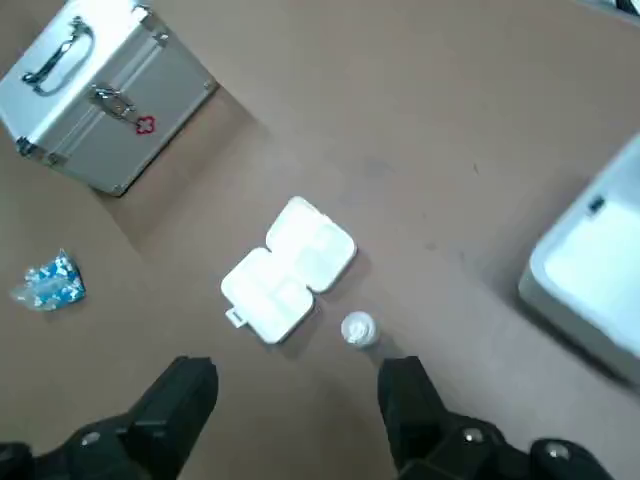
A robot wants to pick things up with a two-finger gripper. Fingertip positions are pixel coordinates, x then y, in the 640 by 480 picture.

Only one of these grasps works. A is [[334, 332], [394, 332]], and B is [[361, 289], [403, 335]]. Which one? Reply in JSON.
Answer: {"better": "A", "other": "slips"}

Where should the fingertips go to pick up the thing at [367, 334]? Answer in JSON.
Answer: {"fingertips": [[357, 355], [370, 305]]}

